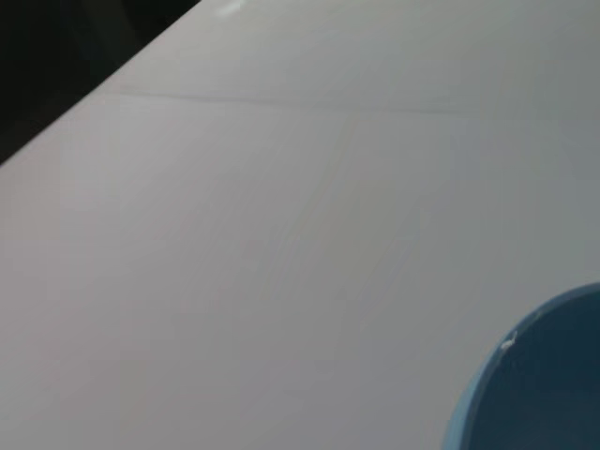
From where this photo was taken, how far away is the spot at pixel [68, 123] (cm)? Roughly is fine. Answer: roughly 72 cm
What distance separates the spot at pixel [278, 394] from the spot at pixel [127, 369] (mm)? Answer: roughly 118 mm
